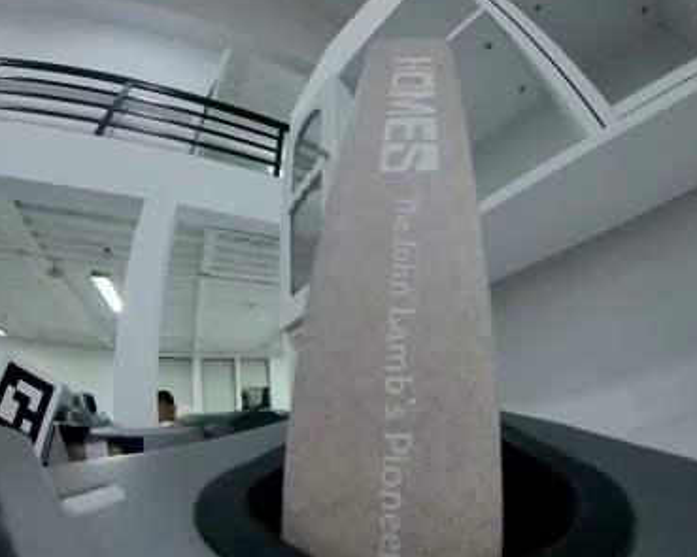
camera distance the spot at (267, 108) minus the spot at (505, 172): 3.28 meters
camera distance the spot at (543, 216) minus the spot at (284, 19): -2.82 meters
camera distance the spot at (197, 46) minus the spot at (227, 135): 0.38 meters
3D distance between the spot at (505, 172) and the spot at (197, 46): 4.26 meters
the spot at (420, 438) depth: 0.06 meters
